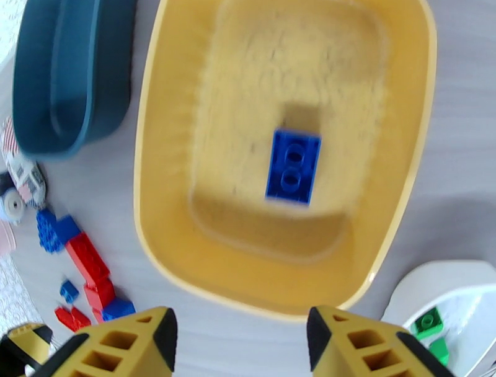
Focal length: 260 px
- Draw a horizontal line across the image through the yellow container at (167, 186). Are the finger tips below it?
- Yes.
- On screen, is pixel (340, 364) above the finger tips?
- No.
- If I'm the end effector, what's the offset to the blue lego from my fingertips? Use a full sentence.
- The fingertips will meet the blue lego after a gripper-frame move of 29mm right, 21mm up and 102mm forward.
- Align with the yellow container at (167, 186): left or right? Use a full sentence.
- In the photo, the yellow container is found to the left of the gripper.
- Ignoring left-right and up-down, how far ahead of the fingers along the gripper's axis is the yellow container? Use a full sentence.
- The approach depth from the fingertips to the yellow container is about 121mm.
